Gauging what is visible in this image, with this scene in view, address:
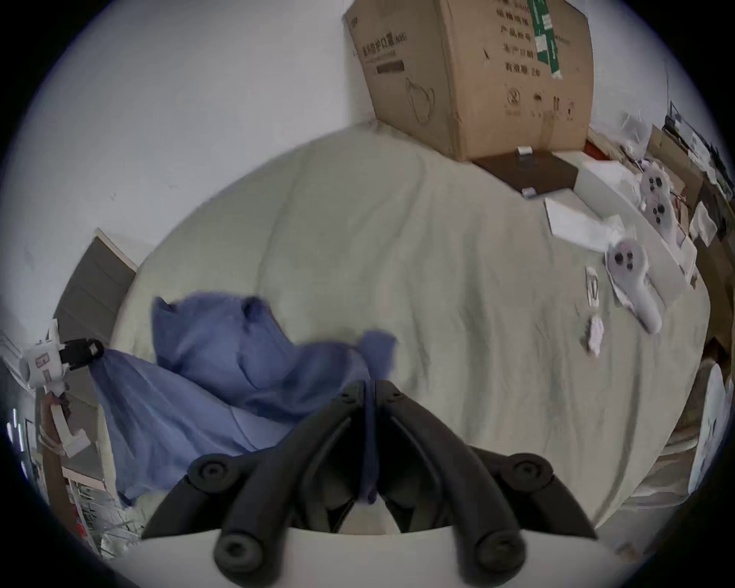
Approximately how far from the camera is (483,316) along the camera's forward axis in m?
0.199

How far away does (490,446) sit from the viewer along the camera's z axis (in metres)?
0.135

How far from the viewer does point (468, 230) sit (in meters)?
0.262

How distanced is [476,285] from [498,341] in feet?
0.221

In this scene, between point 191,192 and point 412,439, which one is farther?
point 191,192

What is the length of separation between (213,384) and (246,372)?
2.53 inches

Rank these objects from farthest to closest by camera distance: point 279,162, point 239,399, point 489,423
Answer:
point 279,162 → point 239,399 → point 489,423

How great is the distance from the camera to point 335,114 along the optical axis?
67.4 cm

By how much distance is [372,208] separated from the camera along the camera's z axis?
1.099 feet

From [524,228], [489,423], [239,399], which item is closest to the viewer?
[489,423]

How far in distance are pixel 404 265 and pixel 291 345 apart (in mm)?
163

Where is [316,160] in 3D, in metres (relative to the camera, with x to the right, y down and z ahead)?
(-0.149, -0.391, 0.546)

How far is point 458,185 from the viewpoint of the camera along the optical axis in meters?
0.321

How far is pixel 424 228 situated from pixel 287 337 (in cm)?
22.6

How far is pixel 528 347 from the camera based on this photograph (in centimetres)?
16.9

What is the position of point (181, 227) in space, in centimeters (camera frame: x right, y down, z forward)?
(-80.7, -28.8, 68.8)

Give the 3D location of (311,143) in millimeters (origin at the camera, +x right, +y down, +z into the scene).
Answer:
(-214, -581, 689)

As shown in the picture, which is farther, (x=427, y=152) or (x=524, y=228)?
(x=427, y=152)

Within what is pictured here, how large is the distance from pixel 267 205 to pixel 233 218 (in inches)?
4.84

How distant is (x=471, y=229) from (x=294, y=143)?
32.47 inches

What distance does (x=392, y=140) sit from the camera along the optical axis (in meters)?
0.503

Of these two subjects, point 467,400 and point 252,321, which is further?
point 252,321

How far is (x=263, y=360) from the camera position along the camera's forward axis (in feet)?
0.766
